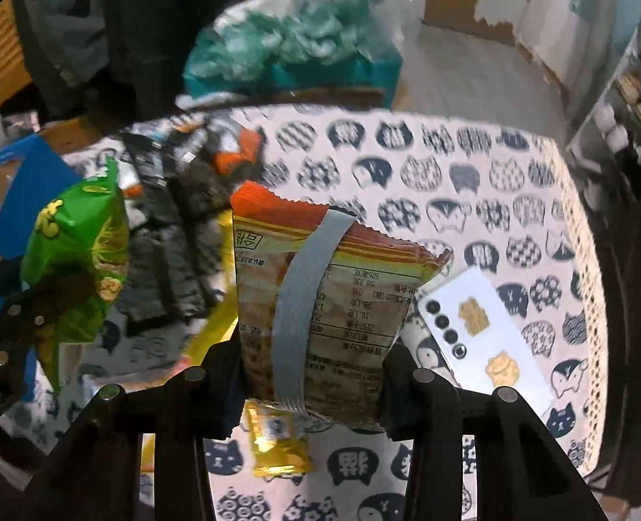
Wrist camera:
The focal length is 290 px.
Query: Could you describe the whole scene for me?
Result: A pair of black gripper jaws holds a snack packet above a table covered with a cat-patterned cloth. Other packets lie around on the left, and a white phone rests on the right. Behind the table are a teal container with plastic in it, dark fabric and a grey floor.
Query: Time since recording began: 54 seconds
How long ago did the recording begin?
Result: 54 seconds
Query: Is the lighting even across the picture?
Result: No, the tablecloth is brightly lit while the edges and corners are much darker.
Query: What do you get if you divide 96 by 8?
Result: Dividing 96 by 8 gives 12.
Query: Is the white phone located at [483, 339] less than 4 inches from the camera?
Result: No.
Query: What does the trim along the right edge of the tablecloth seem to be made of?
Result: Cream lace or crochet
Query: Depth check: which is nearer the camera, the spot at [387, 291] or the yellow packet located at [276, 443]?
Result: spot at [387, 291]
Query: does the orange-topped snack packet located at [345, 282] exceed 6 inches in distance from the camera
Result: No.
